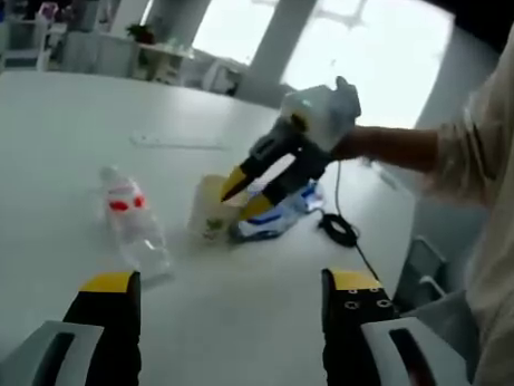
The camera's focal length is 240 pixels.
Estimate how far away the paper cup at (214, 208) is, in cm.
31.7
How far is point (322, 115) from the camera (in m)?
0.219
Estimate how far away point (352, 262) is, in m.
0.420
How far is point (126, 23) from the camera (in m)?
4.299
